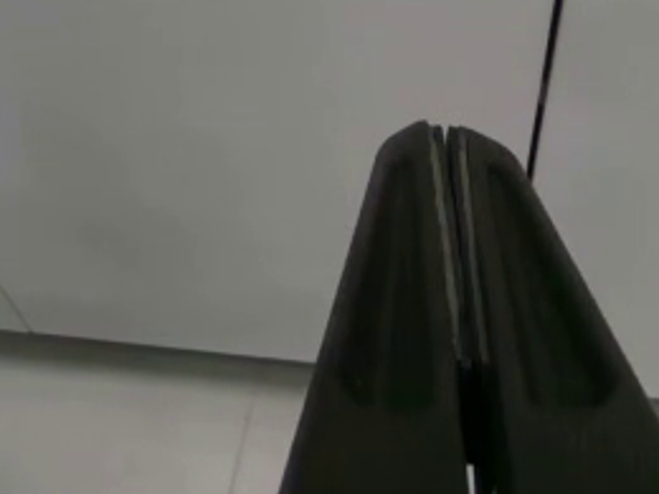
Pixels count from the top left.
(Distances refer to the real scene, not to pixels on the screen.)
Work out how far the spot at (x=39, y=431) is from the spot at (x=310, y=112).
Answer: 43.5cm.
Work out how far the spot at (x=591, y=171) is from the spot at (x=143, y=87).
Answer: 24.3cm.
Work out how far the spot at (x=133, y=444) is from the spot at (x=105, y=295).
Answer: 15.9cm.
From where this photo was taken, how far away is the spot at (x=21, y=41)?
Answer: 41.7cm.
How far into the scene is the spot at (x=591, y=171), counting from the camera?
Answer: 43.8cm.
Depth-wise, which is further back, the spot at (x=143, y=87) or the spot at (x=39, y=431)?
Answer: The spot at (x=39, y=431).
